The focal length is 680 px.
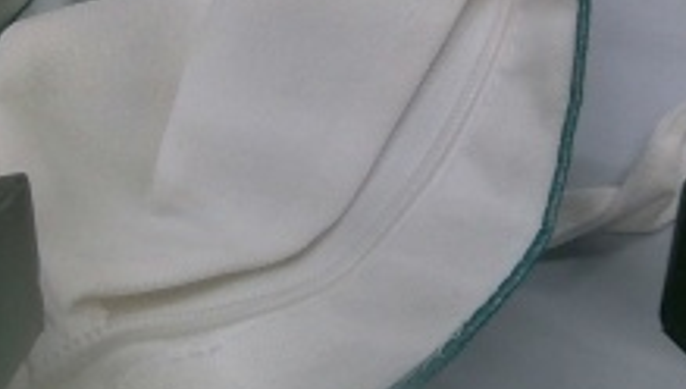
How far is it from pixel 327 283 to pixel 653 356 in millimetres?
93

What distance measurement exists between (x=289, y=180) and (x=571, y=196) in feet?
0.278

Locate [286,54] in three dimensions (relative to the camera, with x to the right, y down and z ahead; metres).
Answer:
(-0.014, -0.033, 0.161)

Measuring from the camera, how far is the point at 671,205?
0.632 ft

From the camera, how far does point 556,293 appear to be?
18.7 centimetres

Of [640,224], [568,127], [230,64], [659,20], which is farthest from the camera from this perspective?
[659,20]

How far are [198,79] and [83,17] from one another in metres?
0.040

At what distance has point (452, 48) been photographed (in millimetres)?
158

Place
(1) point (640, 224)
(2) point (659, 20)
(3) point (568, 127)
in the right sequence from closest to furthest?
(3) point (568, 127), (1) point (640, 224), (2) point (659, 20)

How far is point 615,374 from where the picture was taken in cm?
17.6

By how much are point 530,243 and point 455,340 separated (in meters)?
0.025

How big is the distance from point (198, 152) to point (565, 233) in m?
0.099

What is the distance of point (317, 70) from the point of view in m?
0.159

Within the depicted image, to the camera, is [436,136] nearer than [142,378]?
No

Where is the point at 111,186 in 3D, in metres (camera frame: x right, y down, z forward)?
(-0.056, -0.002, 0.161)

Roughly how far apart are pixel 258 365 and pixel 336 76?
0.236 feet

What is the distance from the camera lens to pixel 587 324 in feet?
0.598

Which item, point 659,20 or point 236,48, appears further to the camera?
point 659,20

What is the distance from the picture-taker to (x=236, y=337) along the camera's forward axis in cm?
11.9

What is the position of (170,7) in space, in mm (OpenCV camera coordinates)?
(-47, -51, 180)

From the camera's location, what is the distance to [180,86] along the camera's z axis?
166 millimetres

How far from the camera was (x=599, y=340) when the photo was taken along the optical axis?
0.592ft

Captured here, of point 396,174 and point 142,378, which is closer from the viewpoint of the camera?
point 142,378
